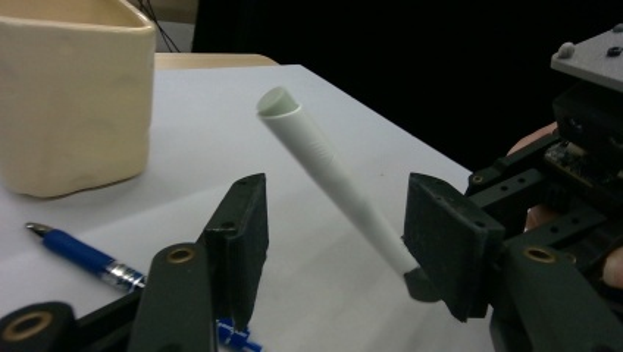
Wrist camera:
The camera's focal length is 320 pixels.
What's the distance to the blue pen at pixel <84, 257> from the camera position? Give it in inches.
6.8 inches

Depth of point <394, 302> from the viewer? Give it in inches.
9.1 inches

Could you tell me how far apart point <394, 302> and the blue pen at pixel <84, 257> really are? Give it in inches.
7.8 inches

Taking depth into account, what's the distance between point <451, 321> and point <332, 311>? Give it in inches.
3.7 inches

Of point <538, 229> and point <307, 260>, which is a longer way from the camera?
point <307, 260>

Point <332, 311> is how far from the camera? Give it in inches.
8.2 inches

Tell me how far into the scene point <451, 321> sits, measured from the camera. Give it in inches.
9.2 inches

